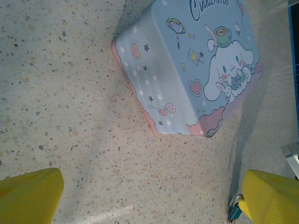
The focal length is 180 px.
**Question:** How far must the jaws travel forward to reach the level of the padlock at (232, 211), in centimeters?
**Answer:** 12.8 centimeters

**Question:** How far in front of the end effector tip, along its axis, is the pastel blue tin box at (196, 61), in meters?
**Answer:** 0.102 meters

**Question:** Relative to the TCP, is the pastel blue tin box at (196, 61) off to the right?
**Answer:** yes

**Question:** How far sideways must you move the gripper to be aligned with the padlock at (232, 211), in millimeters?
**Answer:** right 136 millimeters

